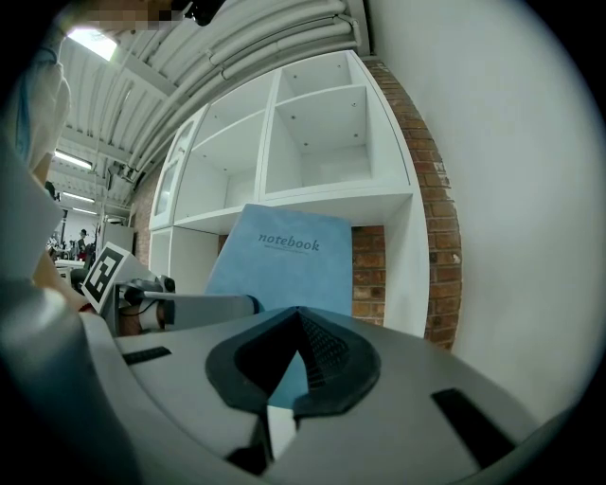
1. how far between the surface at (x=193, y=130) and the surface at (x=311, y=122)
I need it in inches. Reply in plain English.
The surface at (x=193, y=130) and the surface at (x=311, y=122) are 21 in apart.
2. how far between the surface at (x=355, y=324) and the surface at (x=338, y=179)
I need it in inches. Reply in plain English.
The surface at (x=355, y=324) and the surface at (x=338, y=179) are 20 in apart.
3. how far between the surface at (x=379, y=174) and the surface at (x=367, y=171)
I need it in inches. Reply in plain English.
The surface at (x=379, y=174) and the surface at (x=367, y=171) are 5 in apart.
